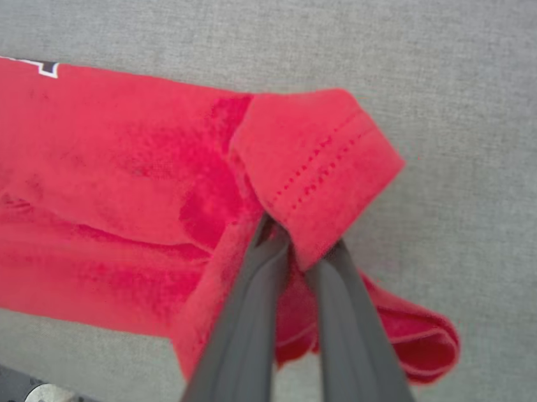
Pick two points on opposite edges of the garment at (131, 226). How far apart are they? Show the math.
Physical size: about 13.9 cm
Edge pixels: (121, 329), (147, 76)
Size in the image = sqrt((147 - 121)^2 + (329 - 76)^2) = 254 px
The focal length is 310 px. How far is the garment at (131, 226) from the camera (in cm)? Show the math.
Depth = focal length * physical size / size in the image = 310 * 13.9 / 254 = 17.0 cm
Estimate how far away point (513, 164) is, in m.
0.143
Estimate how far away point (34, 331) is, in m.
0.183
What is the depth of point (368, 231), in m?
0.150
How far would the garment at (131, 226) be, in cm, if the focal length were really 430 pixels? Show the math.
Depth = focal length * physical size / size in the image = 430 * 13.9 / 254 = 23.5 cm
